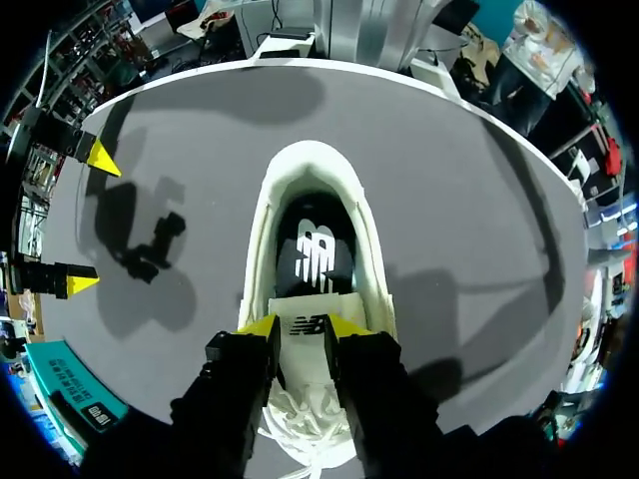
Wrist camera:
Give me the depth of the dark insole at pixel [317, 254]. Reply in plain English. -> The dark insole at pixel [317, 254] lies at roughly 15.7 centimetres from the camera.
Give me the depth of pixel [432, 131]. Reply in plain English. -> Pixel [432, 131] lies at roughly 23.5 centimetres from the camera.
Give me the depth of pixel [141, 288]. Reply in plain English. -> Pixel [141, 288] lies at roughly 19.9 centimetres from the camera.
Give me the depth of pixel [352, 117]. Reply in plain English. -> Pixel [352, 117] lies at roughly 23.7 centimetres from the camera.
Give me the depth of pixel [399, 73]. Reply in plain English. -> Pixel [399, 73] lies at roughly 50.5 centimetres from the camera.
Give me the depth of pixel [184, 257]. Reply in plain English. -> Pixel [184, 257] lies at roughly 20.6 centimetres from the camera.
